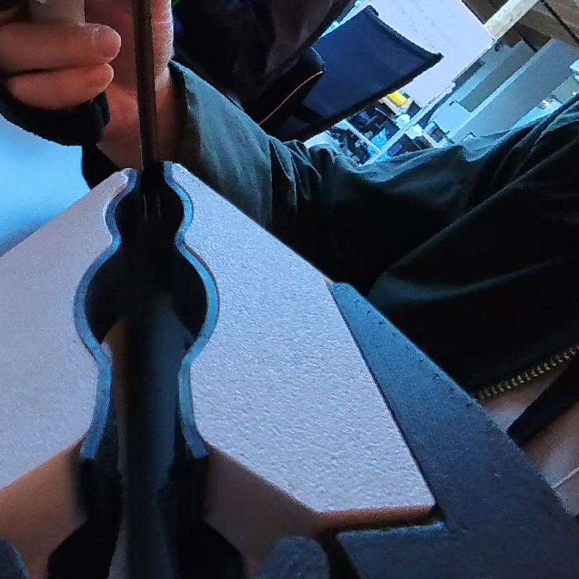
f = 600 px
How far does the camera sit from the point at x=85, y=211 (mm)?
~107 mm

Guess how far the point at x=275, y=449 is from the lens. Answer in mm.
~74 mm

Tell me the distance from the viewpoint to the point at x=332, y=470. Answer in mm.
~74 mm

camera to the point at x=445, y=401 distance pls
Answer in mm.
~84 mm

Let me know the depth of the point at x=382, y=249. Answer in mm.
~436 mm

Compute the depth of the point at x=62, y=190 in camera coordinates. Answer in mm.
~367 mm

